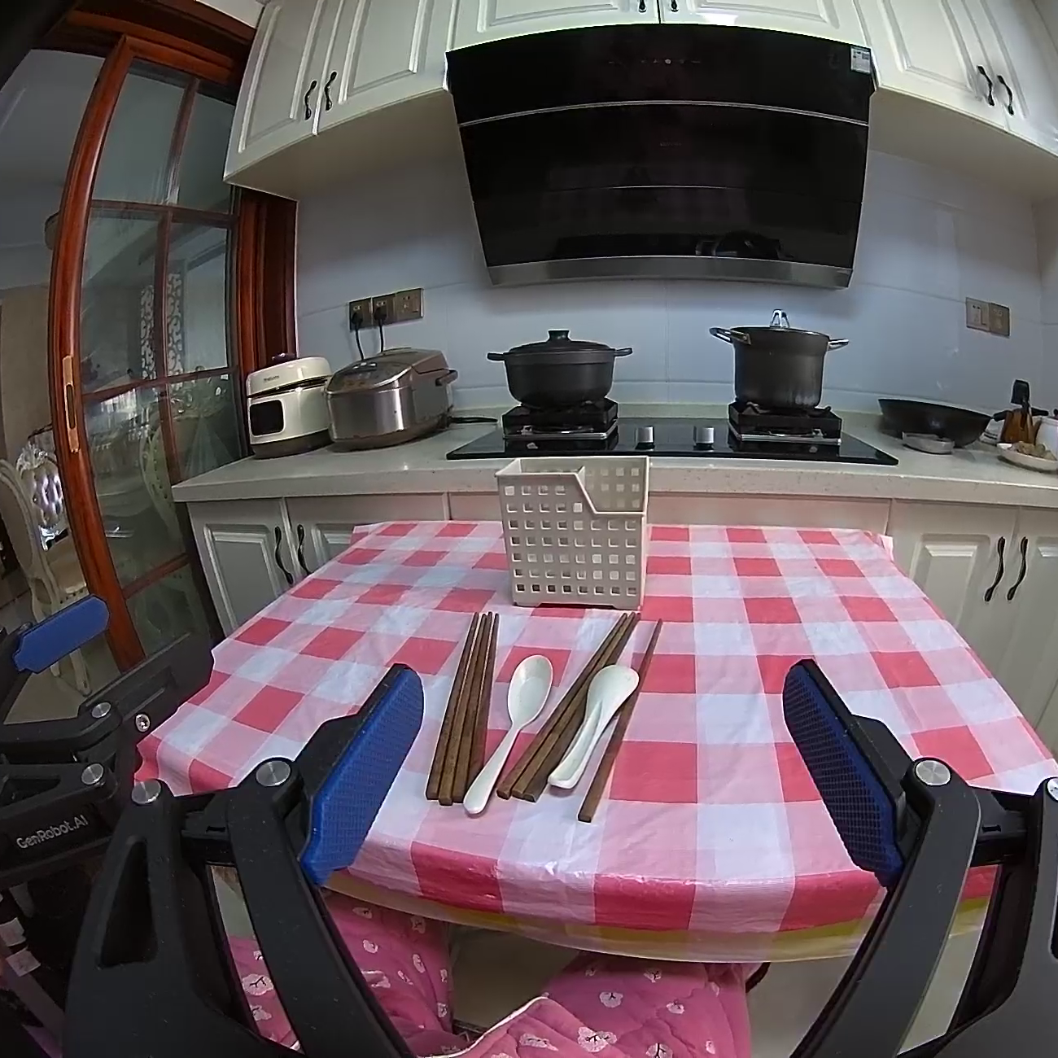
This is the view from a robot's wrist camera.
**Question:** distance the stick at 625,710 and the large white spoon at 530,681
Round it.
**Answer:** 8 centimetres

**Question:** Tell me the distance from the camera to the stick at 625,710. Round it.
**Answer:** 37 centimetres

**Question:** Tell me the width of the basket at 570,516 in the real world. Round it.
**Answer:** 14 centimetres

